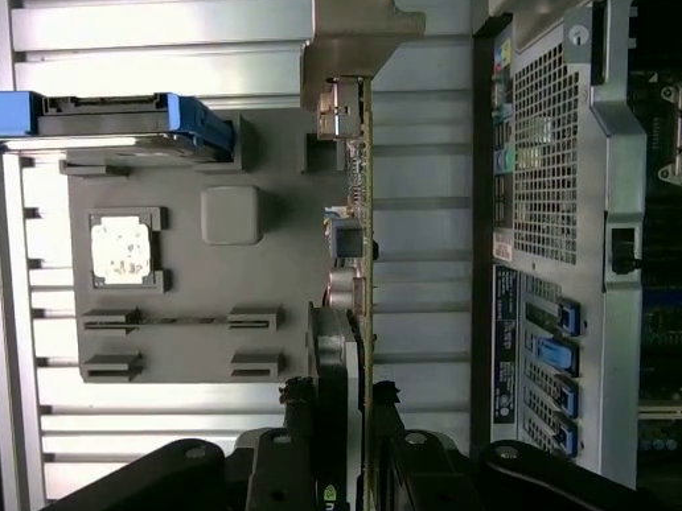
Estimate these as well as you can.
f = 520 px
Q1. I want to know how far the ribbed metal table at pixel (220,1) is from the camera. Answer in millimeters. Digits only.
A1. 374

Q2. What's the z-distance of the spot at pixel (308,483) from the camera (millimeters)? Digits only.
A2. 89

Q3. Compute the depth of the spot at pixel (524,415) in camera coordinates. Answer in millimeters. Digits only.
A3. 383

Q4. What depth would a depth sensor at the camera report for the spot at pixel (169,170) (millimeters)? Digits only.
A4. 381

